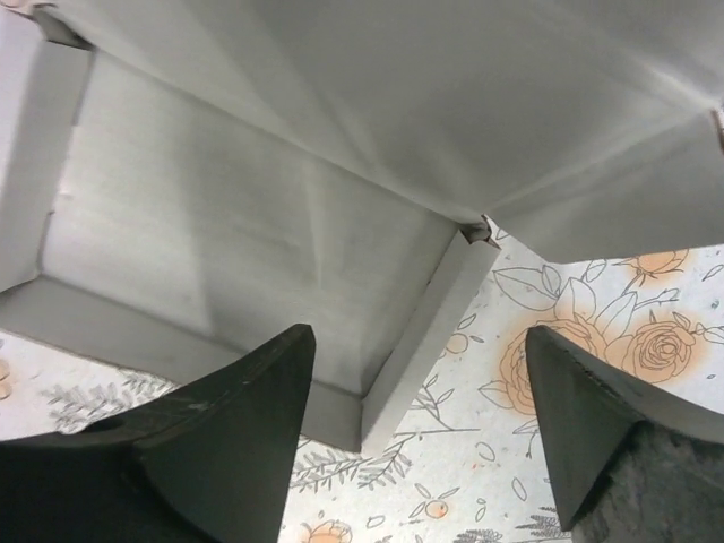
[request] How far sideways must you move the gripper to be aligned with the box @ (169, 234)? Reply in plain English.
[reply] Centering the tool tip on the box @ (169, 234) calls for a sideways translation of 3.2 in to the left.
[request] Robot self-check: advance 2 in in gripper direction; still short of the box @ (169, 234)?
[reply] no
